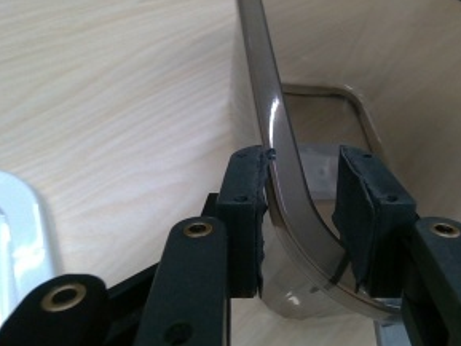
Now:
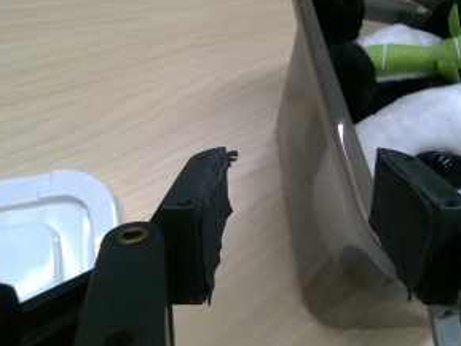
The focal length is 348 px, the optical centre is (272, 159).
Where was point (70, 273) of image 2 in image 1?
out of view
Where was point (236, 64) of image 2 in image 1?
[186, 30]
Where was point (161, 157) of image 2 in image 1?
[98, 144]
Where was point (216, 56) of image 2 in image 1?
[161, 22]
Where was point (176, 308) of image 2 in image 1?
hidden
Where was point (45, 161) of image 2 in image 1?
out of view
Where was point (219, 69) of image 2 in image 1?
[165, 37]
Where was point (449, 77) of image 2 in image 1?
moved
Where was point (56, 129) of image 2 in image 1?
out of view
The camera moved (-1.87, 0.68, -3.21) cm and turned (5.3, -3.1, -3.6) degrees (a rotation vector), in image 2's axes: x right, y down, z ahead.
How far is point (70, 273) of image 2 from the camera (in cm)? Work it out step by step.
In image 1: out of view, so can't triangulate
Depth ~ 20.4 cm
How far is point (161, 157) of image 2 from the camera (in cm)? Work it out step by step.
In image 1: (98, 144)
Lens distortion: small
Corrected for the turn = (98, 144) rotated by (-5.3, 3.1, 3.6) degrees = (121, 166)
Disparity in x = 121 - 161 = -40 px
Pixels from centre = 121 - 272 = -151 px
Depth = (focal length * move right - pixels from centre * move ahead) / disparity = (348 * (-1.87) - (-151) * (-3.21)) / (-40) = (-650.76 - 484.71) / (-40) = -1135.47 / (-40) = 28.4 cm
